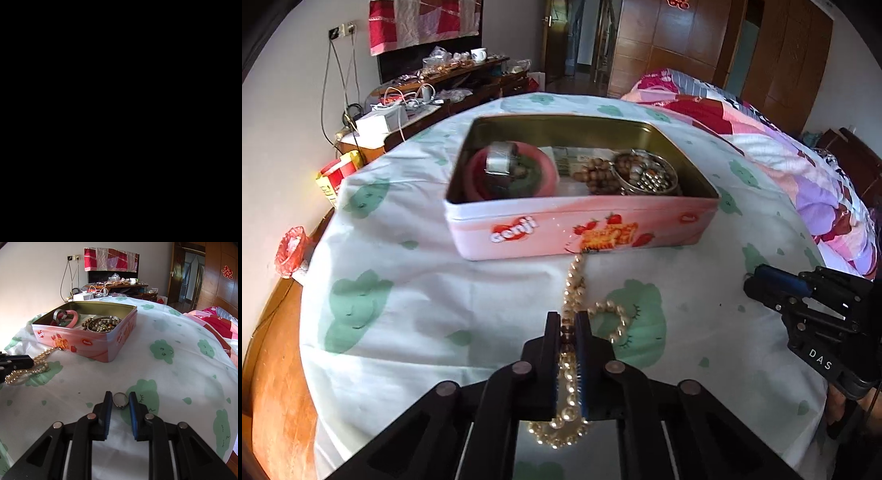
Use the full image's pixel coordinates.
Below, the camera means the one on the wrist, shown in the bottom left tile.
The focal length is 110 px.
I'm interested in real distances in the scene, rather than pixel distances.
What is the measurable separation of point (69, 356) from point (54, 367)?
3.0cm

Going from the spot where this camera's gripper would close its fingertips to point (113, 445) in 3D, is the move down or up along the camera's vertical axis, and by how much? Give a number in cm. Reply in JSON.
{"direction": "down", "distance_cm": 3.6}

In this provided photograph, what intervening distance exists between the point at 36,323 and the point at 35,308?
4.304 feet

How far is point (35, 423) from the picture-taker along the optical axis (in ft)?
0.292

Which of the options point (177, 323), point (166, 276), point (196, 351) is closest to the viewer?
point (196, 351)

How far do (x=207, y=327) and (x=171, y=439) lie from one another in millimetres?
493

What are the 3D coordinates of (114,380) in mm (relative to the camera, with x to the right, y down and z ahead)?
(-6, 25, 140)

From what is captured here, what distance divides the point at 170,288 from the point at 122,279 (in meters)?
1.952

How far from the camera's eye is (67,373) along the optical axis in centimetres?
14.7

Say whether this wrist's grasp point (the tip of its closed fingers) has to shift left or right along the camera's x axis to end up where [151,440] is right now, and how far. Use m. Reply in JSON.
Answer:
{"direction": "right", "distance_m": 0.019}

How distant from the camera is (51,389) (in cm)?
12.7

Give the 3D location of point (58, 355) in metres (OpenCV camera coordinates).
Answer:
(-0.104, -0.010, 0.173)

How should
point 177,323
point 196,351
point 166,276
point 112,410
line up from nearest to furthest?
point 112,410 → point 196,351 → point 177,323 → point 166,276

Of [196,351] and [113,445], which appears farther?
[196,351]

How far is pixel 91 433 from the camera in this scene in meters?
0.062

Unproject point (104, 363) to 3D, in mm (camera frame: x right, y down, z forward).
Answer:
(-21, 3, 162)

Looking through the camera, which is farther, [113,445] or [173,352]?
[173,352]

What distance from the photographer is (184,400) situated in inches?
4.59

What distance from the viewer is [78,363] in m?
0.161

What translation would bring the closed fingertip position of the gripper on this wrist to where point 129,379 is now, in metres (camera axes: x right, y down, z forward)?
(0.013, -0.019, 0.014)

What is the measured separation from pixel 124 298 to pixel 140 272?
1.841 meters

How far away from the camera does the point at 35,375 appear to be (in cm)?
14.0

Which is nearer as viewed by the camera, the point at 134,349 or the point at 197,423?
the point at 197,423

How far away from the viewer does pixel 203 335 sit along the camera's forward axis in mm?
228

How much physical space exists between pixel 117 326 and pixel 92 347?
0.044m

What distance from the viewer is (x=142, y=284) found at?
1348mm

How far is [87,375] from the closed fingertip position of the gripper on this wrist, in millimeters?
53
